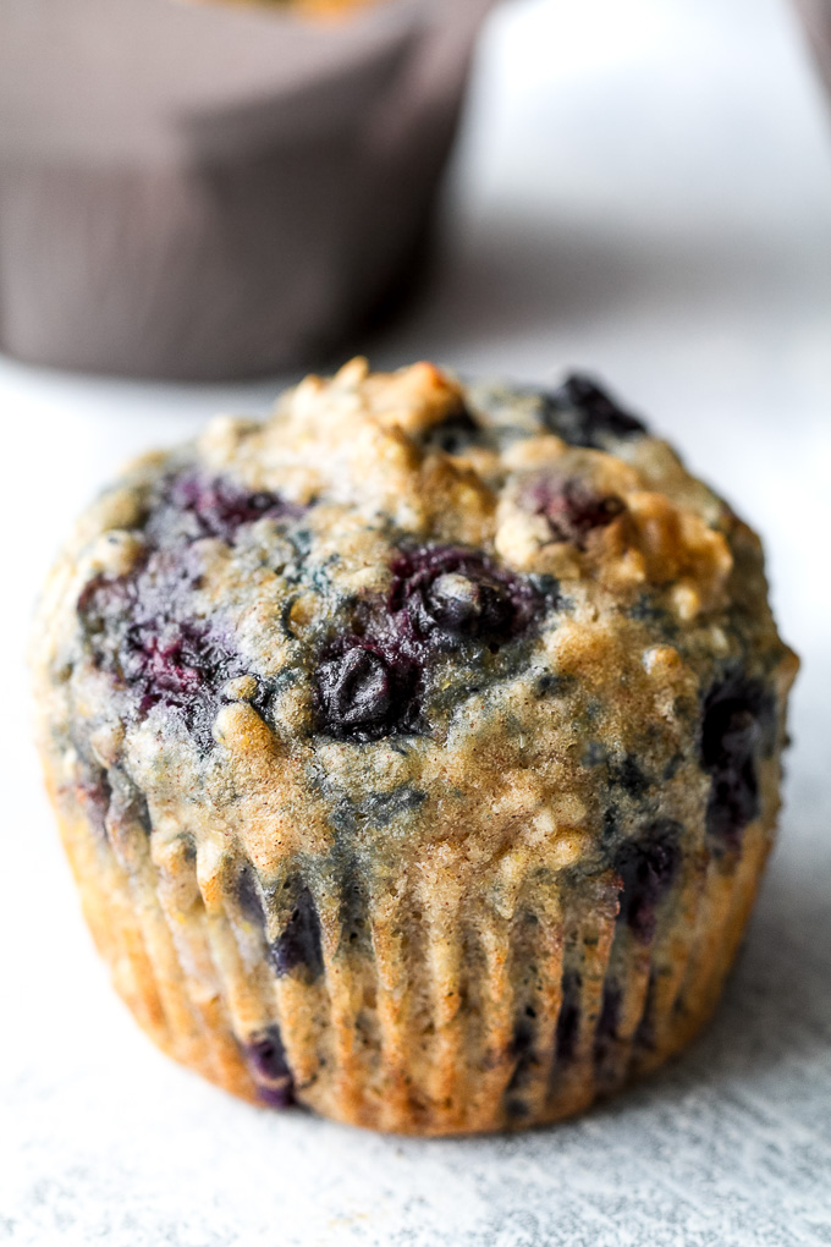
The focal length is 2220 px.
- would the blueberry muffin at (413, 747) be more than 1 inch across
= Yes.
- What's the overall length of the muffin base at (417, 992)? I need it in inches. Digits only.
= 2.2
